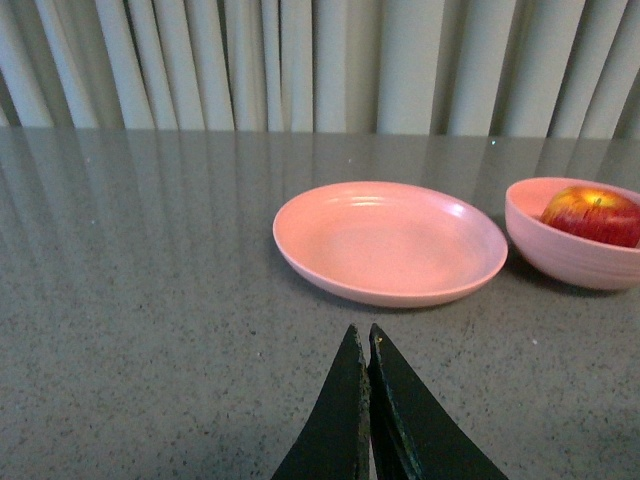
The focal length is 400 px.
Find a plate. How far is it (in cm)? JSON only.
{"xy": [391, 241], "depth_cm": 37.0}
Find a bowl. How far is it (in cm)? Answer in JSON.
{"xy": [571, 255], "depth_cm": 28.3}
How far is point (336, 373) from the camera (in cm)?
7.9
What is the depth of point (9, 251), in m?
0.35
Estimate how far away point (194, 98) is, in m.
0.68
